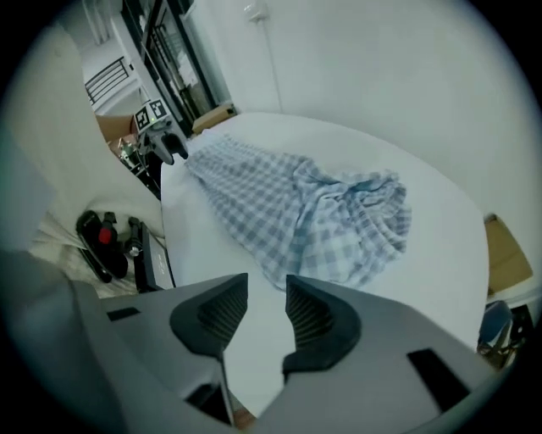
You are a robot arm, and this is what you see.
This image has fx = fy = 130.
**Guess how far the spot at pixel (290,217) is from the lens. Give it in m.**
0.193 m

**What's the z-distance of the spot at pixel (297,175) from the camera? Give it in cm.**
23.9 cm

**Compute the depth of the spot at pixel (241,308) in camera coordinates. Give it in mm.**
99 mm

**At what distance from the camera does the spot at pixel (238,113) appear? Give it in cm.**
73.6 cm

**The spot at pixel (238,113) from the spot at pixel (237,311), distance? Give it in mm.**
1021 mm

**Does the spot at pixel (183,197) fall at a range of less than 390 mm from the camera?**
yes

